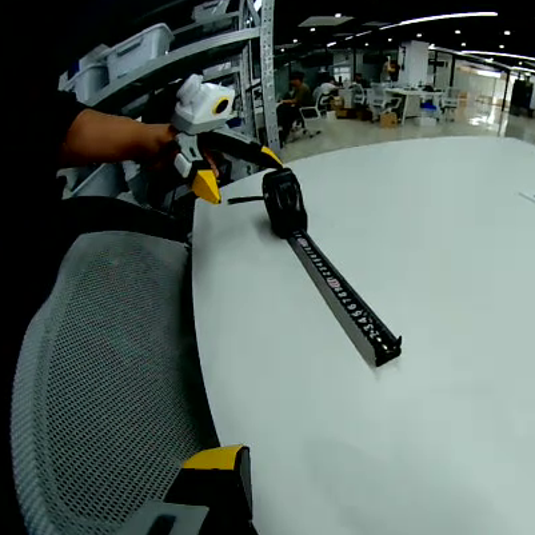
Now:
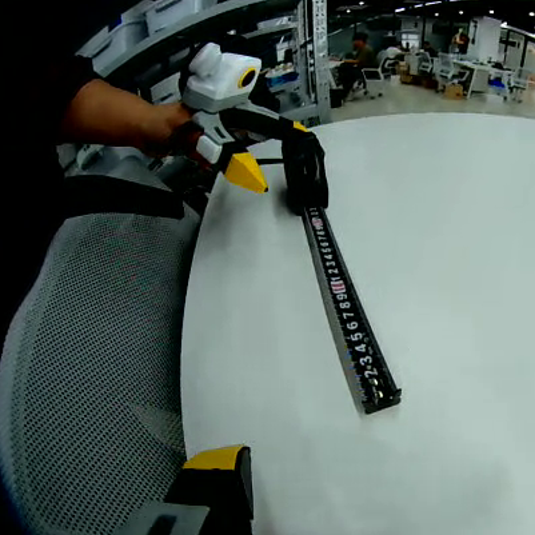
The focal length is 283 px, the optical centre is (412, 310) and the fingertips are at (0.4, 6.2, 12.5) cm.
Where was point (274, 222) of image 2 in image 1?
[262, 245]
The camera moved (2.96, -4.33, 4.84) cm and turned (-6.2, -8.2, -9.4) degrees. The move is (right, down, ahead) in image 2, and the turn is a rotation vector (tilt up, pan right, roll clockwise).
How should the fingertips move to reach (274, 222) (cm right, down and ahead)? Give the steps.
Match in image 1: (262, 245)
Lens distortion: large, but it mostly cancels out here
With the camera's turn undone = (262, 245) rotated by (6.2, 8.2, 9.4) degrees = (321, 197)
Disparity in x = 321 − 274 = 47 px
Pixels from centre = 321 − 412 = -91 px
Depth = (focal length × move right − pixels from centre × move ahead) / disparity = (283 × 2.96 − (-91) × 4.84) / 47 = (837.68 − (-440.44)) / 47 = 1278.12 / 47 = 27.2 cm
Right of the camera ≈ -15.1 cm
Down from the camera ≈ -9.7 cm
From the fingertips = (right, down, depth) − fingertips = (-15.1, -9.7, 27.2) − (0.4, 6.2, 12.5) = (-15.5, -15.9, 14.7) cm
Is that point where the fingertips would close? no
